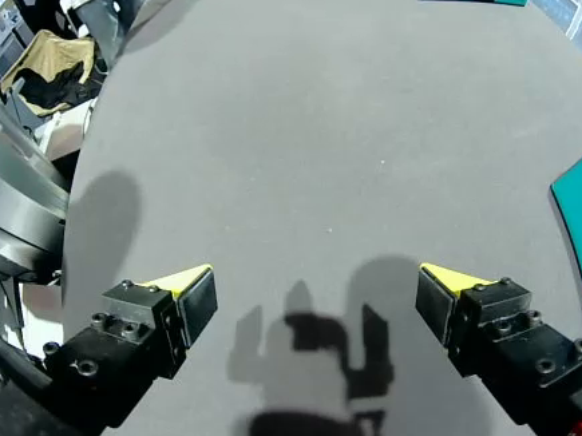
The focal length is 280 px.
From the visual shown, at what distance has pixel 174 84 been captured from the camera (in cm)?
36.1

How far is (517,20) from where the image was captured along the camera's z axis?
1.051ft

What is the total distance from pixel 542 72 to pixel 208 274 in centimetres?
52.5

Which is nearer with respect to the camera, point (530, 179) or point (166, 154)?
point (530, 179)

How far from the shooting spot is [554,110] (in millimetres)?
251

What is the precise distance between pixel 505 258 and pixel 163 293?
10.98 inches

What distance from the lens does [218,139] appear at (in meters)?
0.311

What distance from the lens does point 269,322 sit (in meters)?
0.238

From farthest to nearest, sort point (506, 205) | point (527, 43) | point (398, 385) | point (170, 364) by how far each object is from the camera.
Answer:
point (527, 43) → point (506, 205) → point (398, 385) → point (170, 364)

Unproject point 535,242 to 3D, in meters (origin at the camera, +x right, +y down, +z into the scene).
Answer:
(0.249, 0.039, 0.212)

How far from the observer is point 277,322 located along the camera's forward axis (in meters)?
0.237

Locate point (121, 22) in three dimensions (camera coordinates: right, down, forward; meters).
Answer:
(-0.831, -0.856, 0.910)

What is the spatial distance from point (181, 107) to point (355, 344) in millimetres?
344

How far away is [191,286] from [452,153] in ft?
0.919

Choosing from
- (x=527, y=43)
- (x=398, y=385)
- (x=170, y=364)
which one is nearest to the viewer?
(x=170, y=364)

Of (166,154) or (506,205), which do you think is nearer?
(506,205)

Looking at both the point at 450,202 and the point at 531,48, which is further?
the point at 531,48

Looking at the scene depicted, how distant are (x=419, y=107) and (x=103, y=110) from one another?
478 millimetres

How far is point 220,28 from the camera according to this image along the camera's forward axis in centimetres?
39.7

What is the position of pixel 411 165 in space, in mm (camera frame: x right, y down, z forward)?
(122, -51, 264)

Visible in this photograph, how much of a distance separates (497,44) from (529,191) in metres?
0.273

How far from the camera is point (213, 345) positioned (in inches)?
9.35

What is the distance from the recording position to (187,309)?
3.61 inches
